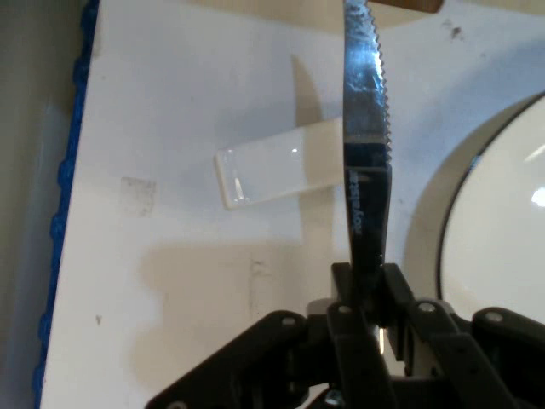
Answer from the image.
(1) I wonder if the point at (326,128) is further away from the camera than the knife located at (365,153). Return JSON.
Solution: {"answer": true}
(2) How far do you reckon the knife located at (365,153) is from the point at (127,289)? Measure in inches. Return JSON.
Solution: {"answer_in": 6.6}
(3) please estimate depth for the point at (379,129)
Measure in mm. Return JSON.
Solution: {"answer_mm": 156}
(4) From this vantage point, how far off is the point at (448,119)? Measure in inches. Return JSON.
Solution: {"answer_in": 9.9}
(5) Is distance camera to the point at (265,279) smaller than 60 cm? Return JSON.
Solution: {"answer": true}
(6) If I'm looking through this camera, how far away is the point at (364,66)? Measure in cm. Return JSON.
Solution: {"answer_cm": 15.8}
